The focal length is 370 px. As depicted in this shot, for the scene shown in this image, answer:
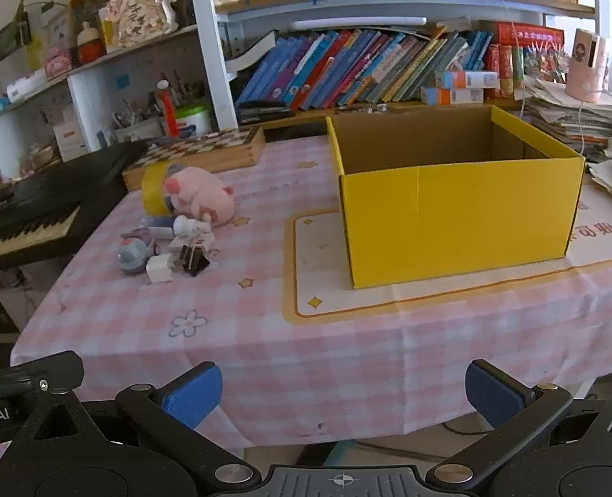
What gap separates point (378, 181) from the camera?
0.29 meters

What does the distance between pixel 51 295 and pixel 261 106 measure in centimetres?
61.5

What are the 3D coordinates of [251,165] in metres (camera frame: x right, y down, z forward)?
(-0.105, -0.158, 0.700)

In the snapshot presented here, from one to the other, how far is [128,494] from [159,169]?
21.08 inches

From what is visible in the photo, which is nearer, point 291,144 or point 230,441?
point 230,441

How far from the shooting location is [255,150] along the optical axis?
712 mm

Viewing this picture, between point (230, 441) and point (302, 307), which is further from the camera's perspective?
point (230, 441)

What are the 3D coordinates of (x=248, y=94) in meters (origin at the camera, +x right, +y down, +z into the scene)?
(-0.145, -0.372, 0.847)

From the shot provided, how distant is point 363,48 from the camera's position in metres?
0.78

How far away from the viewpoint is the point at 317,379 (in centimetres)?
34.2

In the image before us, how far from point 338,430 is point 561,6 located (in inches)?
39.74

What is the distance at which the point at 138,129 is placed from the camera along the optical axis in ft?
3.07

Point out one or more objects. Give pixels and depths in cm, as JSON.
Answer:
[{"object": "yellow cardboard box", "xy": [459, 208], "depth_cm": 30.6}, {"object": "cream placemat", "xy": [394, 299], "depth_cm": 33.6}]

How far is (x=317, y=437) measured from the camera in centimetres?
40.9

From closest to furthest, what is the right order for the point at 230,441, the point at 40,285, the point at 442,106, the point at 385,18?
the point at 230,441, the point at 385,18, the point at 442,106, the point at 40,285

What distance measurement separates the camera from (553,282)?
0.31 meters

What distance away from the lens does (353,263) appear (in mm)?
339

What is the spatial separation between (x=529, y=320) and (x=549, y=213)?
0.11 meters
